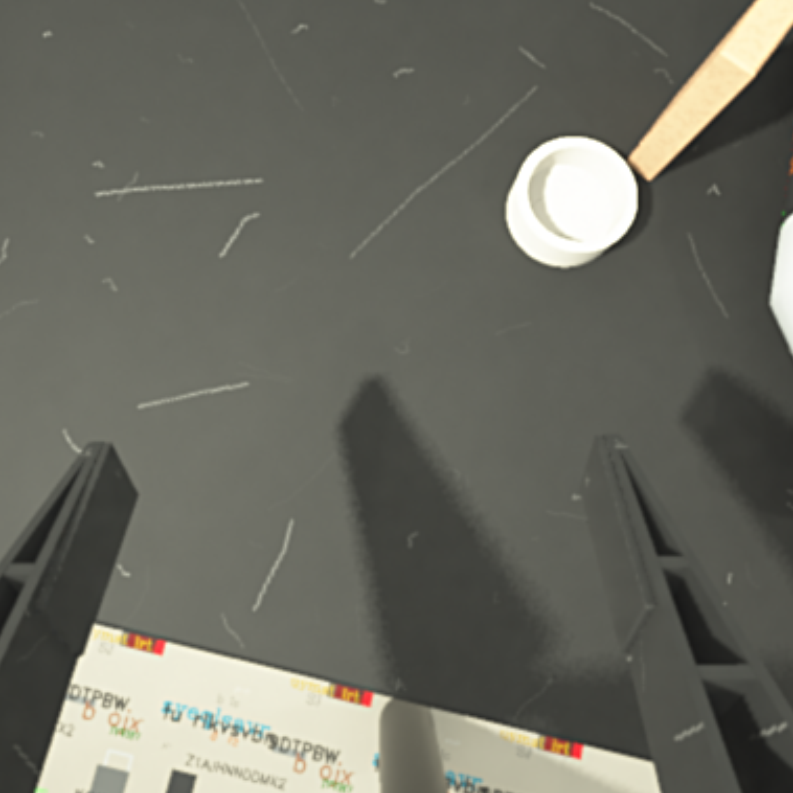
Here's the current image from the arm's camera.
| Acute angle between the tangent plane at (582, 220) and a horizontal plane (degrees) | 0° |
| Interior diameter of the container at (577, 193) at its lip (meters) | 0.03 m |
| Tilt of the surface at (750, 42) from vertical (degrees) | 90° |
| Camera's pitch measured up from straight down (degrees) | 5° |
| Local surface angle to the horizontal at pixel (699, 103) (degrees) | 90° |
